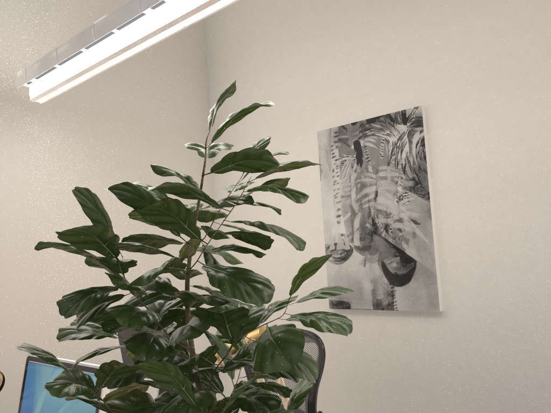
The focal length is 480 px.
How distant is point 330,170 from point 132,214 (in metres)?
2.34

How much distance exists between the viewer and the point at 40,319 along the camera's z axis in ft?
8.99

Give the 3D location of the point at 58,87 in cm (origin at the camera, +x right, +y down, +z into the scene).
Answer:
(-107, -62, 234)

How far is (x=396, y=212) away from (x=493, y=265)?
1.98 ft

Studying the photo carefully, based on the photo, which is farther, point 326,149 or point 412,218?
point 326,149

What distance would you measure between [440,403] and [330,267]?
39.9 inches

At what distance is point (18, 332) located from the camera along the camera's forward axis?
264 centimetres

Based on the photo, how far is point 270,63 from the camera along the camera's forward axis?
3.57 meters

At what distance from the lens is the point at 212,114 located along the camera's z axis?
0.82m

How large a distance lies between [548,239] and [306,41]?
2.01 m

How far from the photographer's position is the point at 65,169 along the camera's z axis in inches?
116

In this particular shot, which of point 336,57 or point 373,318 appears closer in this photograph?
point 373,318

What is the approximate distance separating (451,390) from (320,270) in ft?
3.50

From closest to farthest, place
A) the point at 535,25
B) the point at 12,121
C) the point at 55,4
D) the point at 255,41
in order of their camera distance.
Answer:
the point at 535,25 < the point at 12,121 < the point at 55,4 < the point at 255,41

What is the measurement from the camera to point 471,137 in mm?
2628

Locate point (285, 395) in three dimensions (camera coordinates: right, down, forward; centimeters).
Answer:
(2, 33, 86)

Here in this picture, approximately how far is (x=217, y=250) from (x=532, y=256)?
2.18m

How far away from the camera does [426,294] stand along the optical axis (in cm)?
271

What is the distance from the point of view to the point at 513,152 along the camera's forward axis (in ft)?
8.18

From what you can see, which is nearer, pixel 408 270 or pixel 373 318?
pixel 408 270

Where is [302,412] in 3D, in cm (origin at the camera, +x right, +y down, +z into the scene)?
(15, 107, 257)

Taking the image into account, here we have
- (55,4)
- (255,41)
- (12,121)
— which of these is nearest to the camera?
(12,121)

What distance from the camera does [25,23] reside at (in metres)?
2.85
